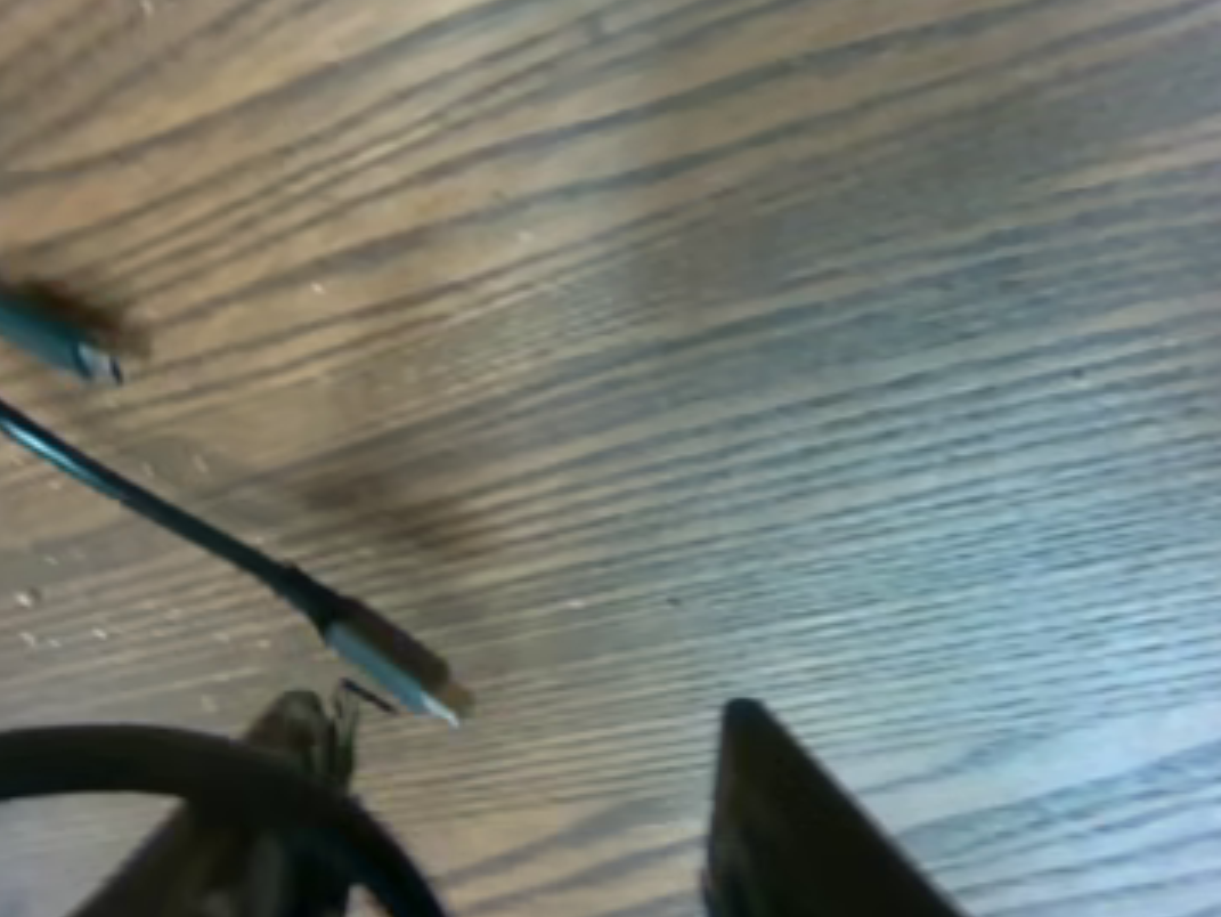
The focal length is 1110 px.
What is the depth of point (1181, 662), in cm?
18.7
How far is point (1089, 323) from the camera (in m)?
0.171
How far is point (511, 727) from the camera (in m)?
0.228
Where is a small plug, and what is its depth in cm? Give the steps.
Position in the image: (371, 641)
Endpoints: (340, 615), (463, 718)
Size in the image = sqrt((463 - 340)^2 + (718 - 615)^2) = 160 px
Physical size ≈ 3.3 cm
Depth = focal length * physical size / size in the image = 1110 * 3.3 / 160 = 22.9 cm
